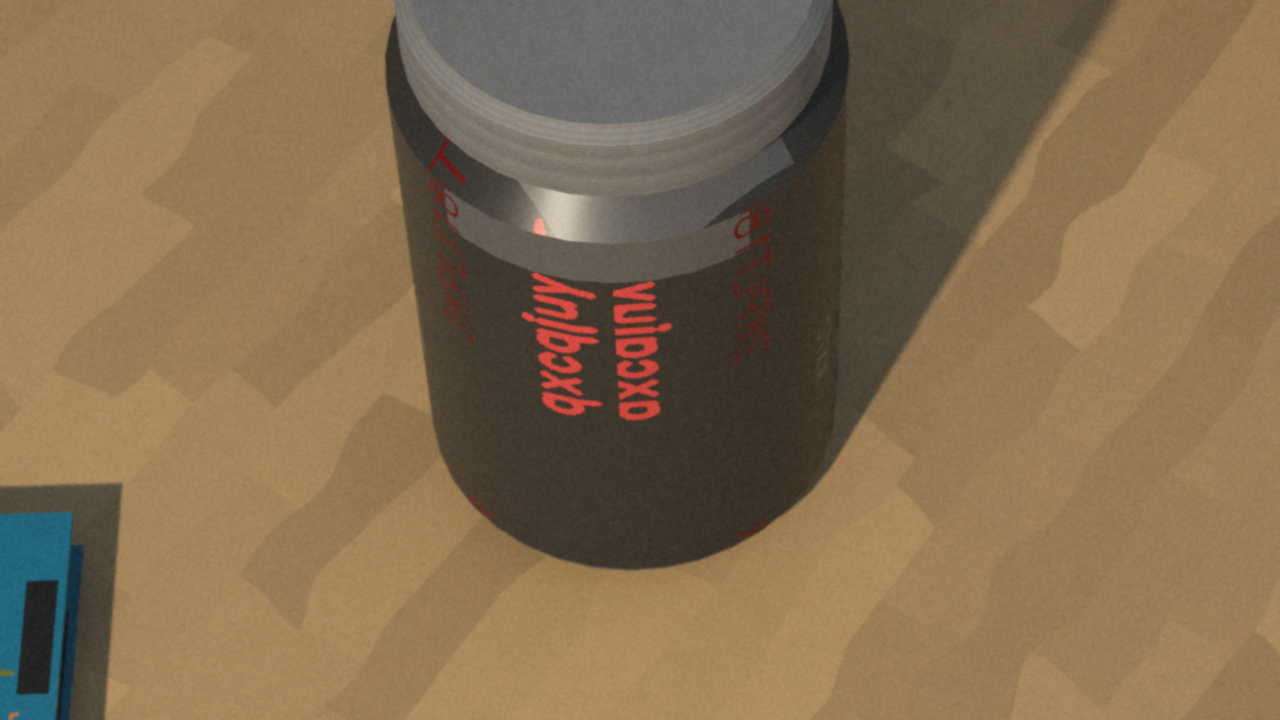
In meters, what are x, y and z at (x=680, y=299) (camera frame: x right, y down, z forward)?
(0.006, -0.008, 0.470)

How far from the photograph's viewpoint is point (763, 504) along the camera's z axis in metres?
0.526

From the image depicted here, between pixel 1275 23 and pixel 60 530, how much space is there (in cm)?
22.7

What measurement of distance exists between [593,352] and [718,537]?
0.058m

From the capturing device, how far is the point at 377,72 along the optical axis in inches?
23.35

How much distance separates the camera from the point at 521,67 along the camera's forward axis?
0.449 m

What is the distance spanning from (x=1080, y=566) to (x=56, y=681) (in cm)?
15.9

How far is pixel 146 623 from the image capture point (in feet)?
1.749

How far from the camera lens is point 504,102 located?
44.6 cm

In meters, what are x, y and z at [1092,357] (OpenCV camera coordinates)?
(0.074, 0.000, 0.556)

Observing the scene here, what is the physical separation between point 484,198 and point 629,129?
0.027 m

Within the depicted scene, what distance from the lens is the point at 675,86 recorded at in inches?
17.59

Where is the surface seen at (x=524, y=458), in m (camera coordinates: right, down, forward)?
(-0.017, 0.015, 0.510)

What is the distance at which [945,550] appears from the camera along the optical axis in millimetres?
537

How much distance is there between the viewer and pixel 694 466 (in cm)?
50.7

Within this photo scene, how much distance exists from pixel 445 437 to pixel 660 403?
2.06 inches

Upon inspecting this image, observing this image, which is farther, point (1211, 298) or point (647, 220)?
point (1211, 298)

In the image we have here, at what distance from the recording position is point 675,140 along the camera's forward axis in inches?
17.52

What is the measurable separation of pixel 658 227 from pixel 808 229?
30 millimetres

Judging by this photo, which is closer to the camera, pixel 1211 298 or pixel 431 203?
pixel 431 203

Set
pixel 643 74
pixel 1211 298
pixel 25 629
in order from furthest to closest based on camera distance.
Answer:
pixel 1211 298 > pixel 25 629 > pixel 643 74

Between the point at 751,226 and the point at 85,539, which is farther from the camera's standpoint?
the point at 85,539

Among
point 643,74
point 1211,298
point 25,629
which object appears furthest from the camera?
point 1211,298
